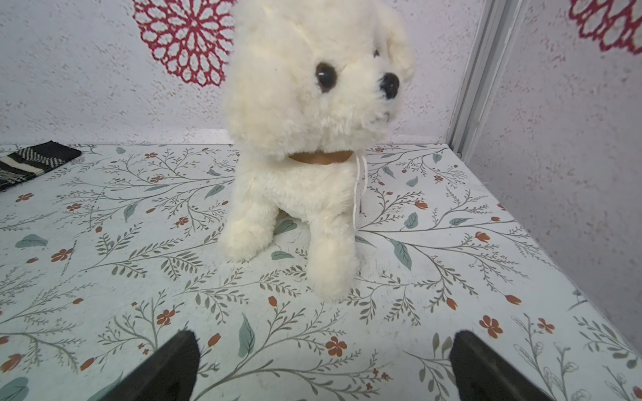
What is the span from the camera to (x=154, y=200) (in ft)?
1.109

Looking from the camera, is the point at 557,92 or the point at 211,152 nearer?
the point at 557,92

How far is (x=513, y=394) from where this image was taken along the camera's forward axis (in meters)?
0.068

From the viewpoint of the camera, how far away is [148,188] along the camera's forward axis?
0.356 metres

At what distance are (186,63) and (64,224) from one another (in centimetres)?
27.9

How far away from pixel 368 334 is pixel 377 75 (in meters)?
0.176

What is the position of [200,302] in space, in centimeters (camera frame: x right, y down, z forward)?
(-10.3, 8.1, 23.0)

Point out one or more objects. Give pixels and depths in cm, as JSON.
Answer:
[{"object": "white plush dog", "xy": [309, 127], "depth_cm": 15.7}]

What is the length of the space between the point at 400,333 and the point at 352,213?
0.320 feet

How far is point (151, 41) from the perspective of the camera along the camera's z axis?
0.418 m

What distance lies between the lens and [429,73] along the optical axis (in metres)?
0.457

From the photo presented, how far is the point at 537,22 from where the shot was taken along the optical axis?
1.152ft

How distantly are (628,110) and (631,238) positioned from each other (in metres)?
0.117

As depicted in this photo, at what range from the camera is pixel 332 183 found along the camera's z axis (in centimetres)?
20.7

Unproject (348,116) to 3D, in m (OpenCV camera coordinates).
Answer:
(0.017, -0.047, 0.159)

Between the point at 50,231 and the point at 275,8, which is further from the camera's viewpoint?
the point at 50,231

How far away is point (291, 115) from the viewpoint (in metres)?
0.146

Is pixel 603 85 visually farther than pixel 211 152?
No
